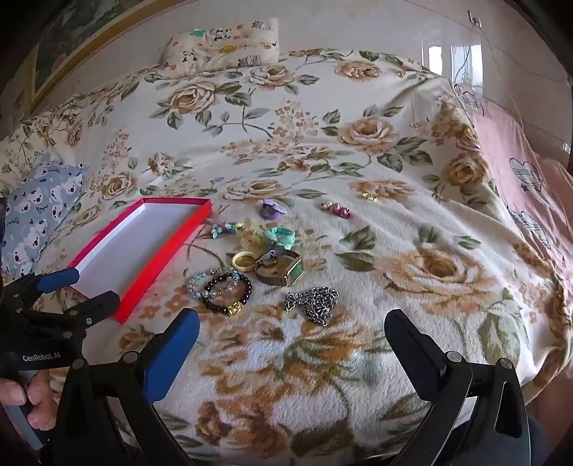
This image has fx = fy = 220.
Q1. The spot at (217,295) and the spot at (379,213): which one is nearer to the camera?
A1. The spot at (217,295) sits closer.

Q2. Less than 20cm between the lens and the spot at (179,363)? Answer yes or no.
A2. Yes.

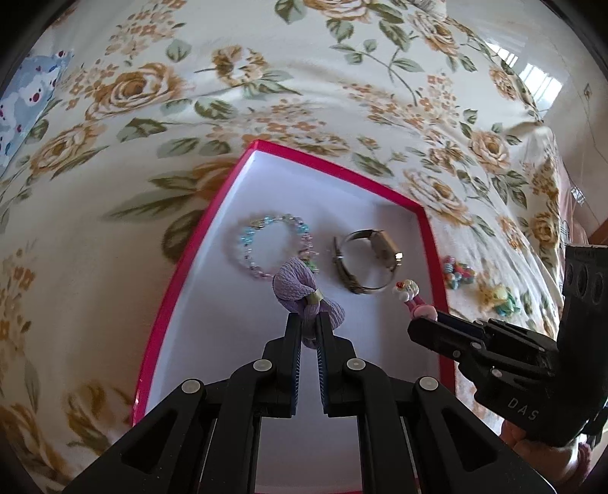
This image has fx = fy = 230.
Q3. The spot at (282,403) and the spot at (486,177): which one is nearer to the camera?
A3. The spot at (282,403) sits closer.

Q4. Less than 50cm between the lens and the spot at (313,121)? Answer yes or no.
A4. Yes.

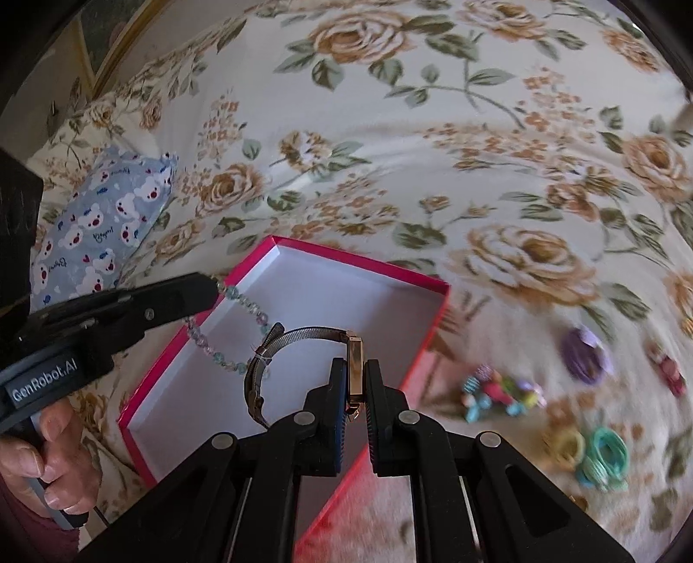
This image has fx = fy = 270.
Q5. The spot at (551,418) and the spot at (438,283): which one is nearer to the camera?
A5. The spot at (551,418) sits closer.

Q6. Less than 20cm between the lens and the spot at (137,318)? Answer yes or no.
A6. Yes.

